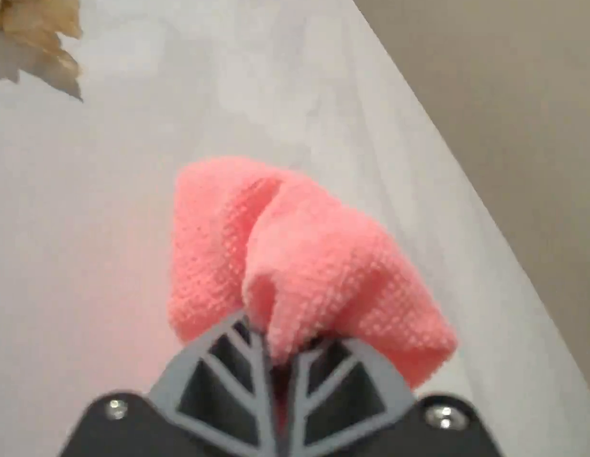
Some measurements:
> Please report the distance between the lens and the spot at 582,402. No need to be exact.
59 cm.
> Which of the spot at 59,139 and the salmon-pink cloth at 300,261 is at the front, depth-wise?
The salmon-pink cloth at 300,261.
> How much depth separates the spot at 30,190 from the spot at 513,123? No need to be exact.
60 cm.
